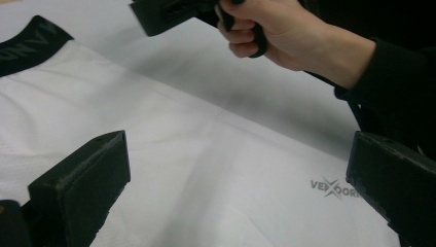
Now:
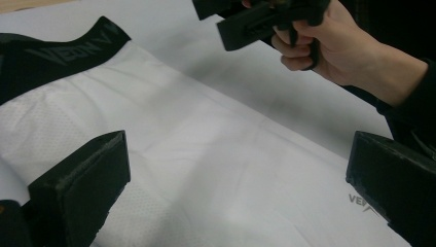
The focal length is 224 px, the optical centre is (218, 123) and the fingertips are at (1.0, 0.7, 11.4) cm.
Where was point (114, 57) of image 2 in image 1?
[52, 58]
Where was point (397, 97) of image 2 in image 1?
[350, 79]
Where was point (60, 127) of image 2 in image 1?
out of view
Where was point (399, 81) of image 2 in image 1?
[349, 63]
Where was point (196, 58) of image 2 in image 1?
[146, 53]
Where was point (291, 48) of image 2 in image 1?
[236, 34]
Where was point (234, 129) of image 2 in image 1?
[188, 123]
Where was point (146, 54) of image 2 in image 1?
[91, 53]
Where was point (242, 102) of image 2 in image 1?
[197, 96]
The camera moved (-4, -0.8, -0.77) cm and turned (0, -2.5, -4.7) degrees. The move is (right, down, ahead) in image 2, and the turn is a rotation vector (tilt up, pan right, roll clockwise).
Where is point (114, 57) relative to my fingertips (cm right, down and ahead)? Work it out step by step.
Same point in image 1: (52, 58)
Lens distortion: small
With the camera's turn undone = (52, 58) rotated by (0, 2.5, 4.7) degrees = (72, 47)
Parallax in x = 72 - 114 = -42 px
Pixels from centre = 72 - 218 = -146 px
Depth = (focal length × move right - pixels from centre × move ahead) / parallax = (224 × (-4) - (-146) × (-0.77)) / (-42) = (-896 - 112.42) / (-42) = -1008.42 / (-42) = 24.0 cm
Right of the camera = (x - centre x) × depth / focal length = (114 - 218) × 24.0 / 224 = -11.1 cm
Down from the camera = (y - centre y) × depth / focal length = (57 - 123) × 24.0 / 224 = -7.1 cm
From the fingertips = (right, down, depth) - fingertips = (-11.1, -7.1, 24.0) - (1.0, 0.7, 11.4) = (-12.1, -7.8, 12.6) cm
Is that point where the fingertips would close? no
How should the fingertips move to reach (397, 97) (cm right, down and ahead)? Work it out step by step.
Same point in image 1: (350, 79)
Lens distortion: small
With the camera's turn undone = (350, 79) rotated by (0, 2.5, 4.7) degrees = (367, 89)
Parallax in x = 367 - 397 = -30 px
Pixels from centre = 367 - 218 = 149 px
Depth = (focal length × move right - pixels from centre × move ahead) / parallax = (224 × (-4) - 149 × (-0.77)) / (-30) = (-896 - (-114.73)) / (-30) = -781.27 / (-30) = 26.0 cm
Right of the camera ≈ 21.1 cm
Down from the camera ≈ -3.1 cm
From the fingertips = (right, down, depth) - fingertips = (21.1, -3.1, 26.0) - (1.0, 0.7, 11.4) = (20.1, -3.8, 14.6) cm
Is that point where the fingertips would close? no
